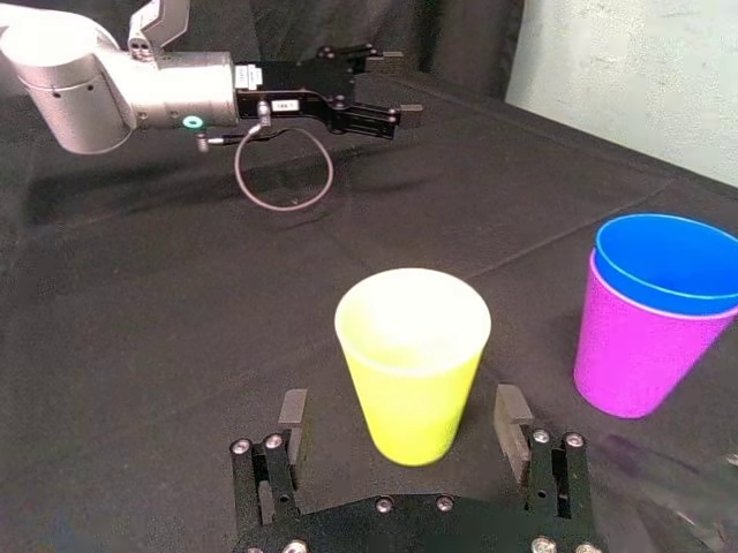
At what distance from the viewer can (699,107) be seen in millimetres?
661

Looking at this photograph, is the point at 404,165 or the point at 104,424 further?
the point at 404,165

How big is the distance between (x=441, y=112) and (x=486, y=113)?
60mm

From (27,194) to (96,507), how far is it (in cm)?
41.1

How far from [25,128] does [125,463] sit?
0.63 metres

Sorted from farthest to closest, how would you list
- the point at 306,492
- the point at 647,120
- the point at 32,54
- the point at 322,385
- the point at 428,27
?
the point at 428,27 → the point at 647,120 → the point at 32,54 → the point at 322,385 → the point at 306,492

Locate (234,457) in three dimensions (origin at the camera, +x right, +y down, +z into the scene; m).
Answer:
(-0.047, 0.059, 0.152)

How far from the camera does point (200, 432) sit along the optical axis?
0.24 m

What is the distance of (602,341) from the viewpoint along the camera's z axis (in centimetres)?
21.4

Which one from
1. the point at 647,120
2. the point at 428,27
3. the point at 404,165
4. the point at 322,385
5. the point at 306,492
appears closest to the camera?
the point at 306,492

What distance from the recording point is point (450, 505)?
0.12m

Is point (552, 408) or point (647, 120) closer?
point (552, 408)

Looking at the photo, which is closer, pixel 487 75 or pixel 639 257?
pixel 639 257

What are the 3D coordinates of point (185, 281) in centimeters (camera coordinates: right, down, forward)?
(-14.5, -0.2, 34.9)

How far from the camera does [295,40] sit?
0.75 m

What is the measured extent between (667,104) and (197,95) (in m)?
0.70

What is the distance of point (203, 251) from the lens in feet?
1.25

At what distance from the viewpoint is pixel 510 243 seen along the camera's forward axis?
1.204 feet

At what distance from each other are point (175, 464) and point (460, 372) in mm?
158

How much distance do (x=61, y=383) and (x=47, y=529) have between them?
0.10 m

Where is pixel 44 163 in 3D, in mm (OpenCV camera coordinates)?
(-397, -146, 542)

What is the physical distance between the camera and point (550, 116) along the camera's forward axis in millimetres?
915

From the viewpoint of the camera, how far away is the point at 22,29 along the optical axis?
0.31 meters
